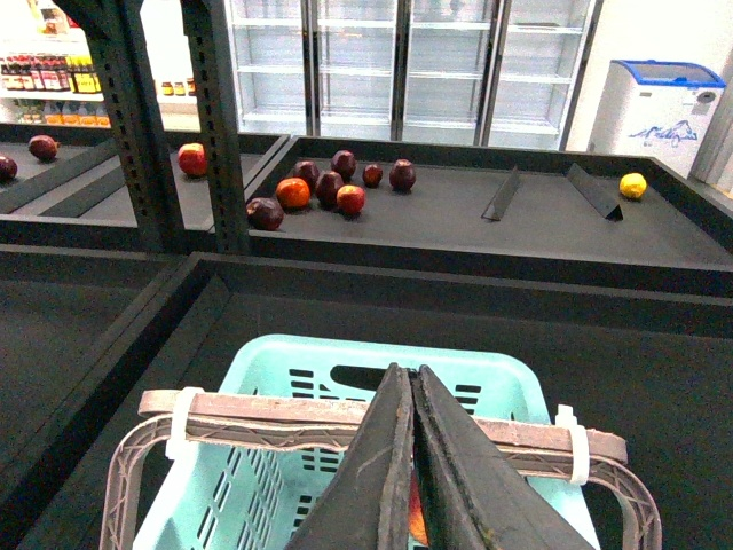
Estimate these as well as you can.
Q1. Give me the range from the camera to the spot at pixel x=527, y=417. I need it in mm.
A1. 389 millimeters.

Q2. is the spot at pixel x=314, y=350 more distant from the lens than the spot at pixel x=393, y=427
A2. Yes.

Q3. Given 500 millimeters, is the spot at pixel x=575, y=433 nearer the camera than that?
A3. Yes.

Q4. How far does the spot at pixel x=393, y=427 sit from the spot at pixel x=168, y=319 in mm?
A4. 716 millimeters.

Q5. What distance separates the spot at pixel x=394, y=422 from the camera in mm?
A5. 80 millimeters.

